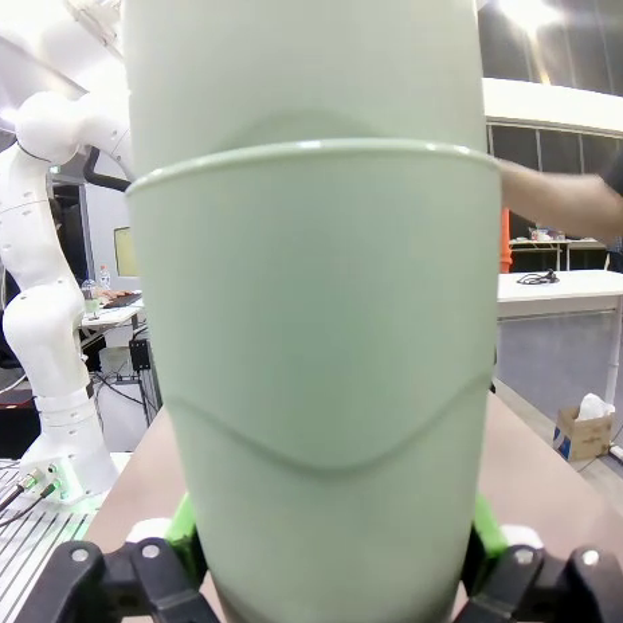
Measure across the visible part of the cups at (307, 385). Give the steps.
Actual size ≈ 5.8 cm
Edges: (162, 381), (487, 390)
Apparent size = √((487 − 162)² + (390 − 381)²) = 325 px
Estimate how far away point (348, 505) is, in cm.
7.8
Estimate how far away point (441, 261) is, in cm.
7.0
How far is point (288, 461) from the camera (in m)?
0.077
